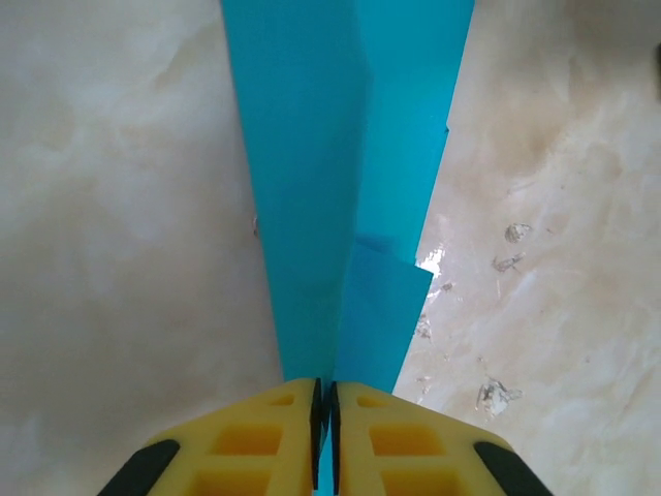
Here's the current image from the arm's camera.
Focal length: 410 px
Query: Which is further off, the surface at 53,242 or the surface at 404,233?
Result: the surface at 404,233
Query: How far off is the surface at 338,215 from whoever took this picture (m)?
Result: 0.114 metres
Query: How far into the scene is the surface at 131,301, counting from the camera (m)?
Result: 0.102 metres
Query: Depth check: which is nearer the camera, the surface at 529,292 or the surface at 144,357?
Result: the surface at 144,357
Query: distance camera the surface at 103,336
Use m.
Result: 0.101 metres
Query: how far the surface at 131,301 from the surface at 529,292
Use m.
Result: 0.124 metres
